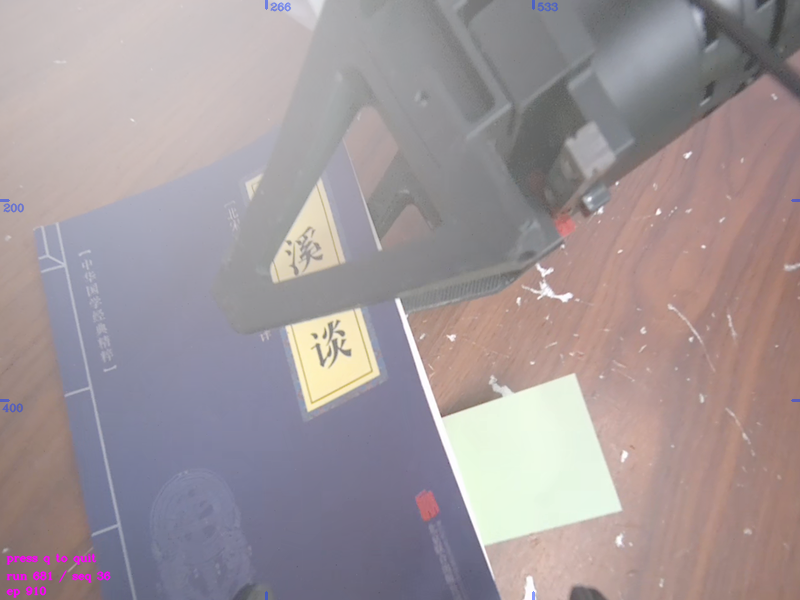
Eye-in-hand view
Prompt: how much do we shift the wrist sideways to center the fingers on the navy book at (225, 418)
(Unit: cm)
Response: 7.3 centimeters to the left

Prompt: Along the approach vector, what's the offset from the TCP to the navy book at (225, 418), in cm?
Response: ~6.6 centimeters

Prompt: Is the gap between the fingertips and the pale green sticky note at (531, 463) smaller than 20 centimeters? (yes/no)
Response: Yes

